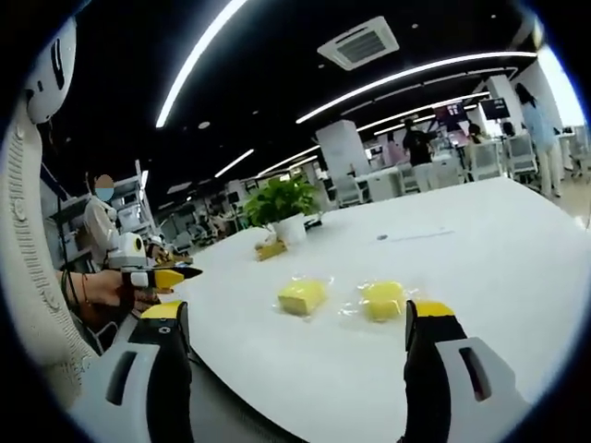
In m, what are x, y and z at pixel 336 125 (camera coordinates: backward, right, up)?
(-5.172, 1.162, 2.708)

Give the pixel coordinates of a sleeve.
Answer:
(33, 268)

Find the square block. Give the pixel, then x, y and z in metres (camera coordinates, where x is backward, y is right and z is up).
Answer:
[301,296], at (-0.383, 0.010, -0.163)

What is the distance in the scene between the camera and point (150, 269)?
223 mm

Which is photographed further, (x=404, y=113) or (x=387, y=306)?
(x=404, y=113)

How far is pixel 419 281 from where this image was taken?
0.325 meters

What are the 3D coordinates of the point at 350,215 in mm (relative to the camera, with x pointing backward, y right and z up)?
(-1072, 302, 17)

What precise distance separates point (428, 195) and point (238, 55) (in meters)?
2.603

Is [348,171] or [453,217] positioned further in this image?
[348,171]

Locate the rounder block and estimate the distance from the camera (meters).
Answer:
[383, 300], 0.276 meters

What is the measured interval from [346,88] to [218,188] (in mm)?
4385

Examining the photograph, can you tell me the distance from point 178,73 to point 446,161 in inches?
148.37

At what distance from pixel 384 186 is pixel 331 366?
3.209 meters

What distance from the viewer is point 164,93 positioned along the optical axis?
5.670ft

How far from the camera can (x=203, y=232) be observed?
17.012ft

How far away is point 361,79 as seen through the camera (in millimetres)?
3098

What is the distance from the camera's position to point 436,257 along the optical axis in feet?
1.211

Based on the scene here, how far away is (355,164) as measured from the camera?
5259mm

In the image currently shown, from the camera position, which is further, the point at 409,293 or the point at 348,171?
the point at 348,171

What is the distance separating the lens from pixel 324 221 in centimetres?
114.5
